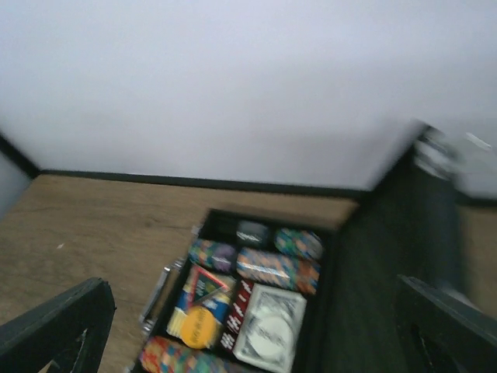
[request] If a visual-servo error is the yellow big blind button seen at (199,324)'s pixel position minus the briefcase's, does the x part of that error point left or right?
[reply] Left.
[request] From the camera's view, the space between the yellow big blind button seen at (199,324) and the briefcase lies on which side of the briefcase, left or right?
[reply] Left.
